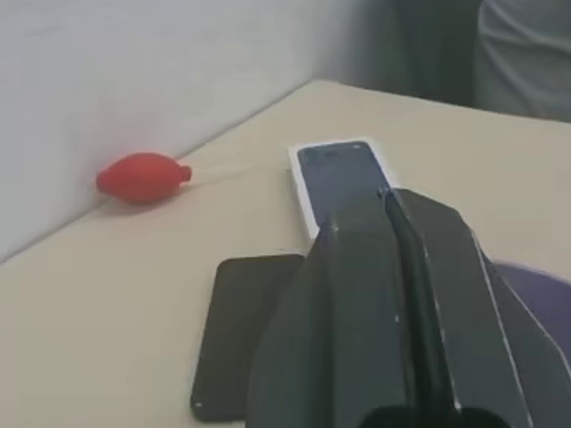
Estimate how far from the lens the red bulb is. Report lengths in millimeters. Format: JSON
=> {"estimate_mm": 615}
